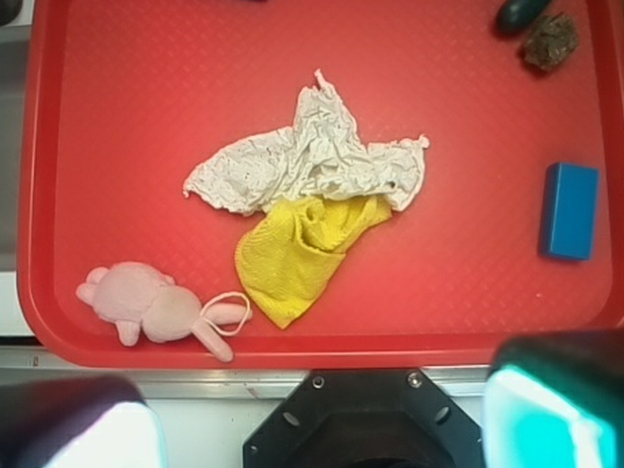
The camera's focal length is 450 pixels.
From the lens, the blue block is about 0.303 m away.
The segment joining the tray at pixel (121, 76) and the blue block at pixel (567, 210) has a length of 0.331 m.
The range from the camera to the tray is 0.319 m.
